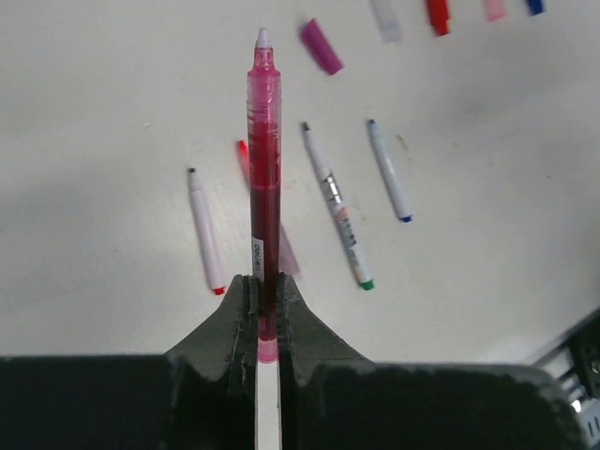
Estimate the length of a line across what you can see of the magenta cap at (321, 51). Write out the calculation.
Physical size: about 3.9 cm
Endpoints: (306, 25), (334, 72)
Apparent size = sqrt((334 - 306)^2 + (72 - 25)^2) = 55 px
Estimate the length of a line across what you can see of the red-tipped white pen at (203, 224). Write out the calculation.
Physical size: about 8.7 cm
Endpoints: (191, 168), (219, 294)
Apparent size = sqrt((219 - 191)^2 + (294 - 168)^2) = 129 px
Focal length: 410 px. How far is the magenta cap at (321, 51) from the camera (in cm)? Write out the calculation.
Depth = focal length * physical size / apparent size = 410 * 3.9 / 55 = 29.1 cm
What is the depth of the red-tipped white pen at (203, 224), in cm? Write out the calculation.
Depth = focal length * physical size / apparent size = 410 * 8.7 / 129 = 27.7 cm
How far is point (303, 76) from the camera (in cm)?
30.2
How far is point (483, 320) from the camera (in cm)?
36.4
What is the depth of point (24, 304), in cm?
24.0
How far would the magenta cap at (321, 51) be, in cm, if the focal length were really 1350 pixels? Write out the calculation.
Depth = focal length * physical size / apparent size = 1350 * 3.9 / 55 = 95.7 cm
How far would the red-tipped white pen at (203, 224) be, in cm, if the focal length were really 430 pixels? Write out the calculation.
Depth = focal length * physical size / apparent size = 430 * 8.7 / 129 = 29.0 cm
